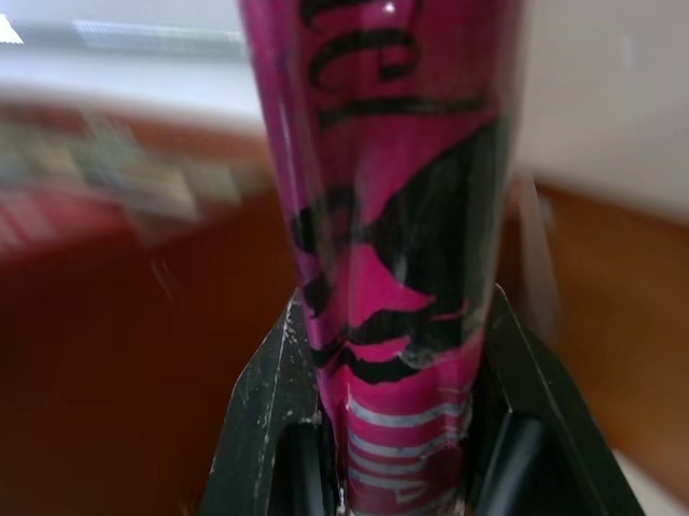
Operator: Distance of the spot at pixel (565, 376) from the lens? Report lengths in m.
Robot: Depth: 0.064 m.
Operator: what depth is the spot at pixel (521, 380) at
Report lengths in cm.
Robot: I'd say 6.3 cm.
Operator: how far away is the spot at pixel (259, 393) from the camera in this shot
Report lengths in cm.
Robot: Depth: 6.4 cm.
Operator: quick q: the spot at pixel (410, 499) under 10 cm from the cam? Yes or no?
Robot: Yes.
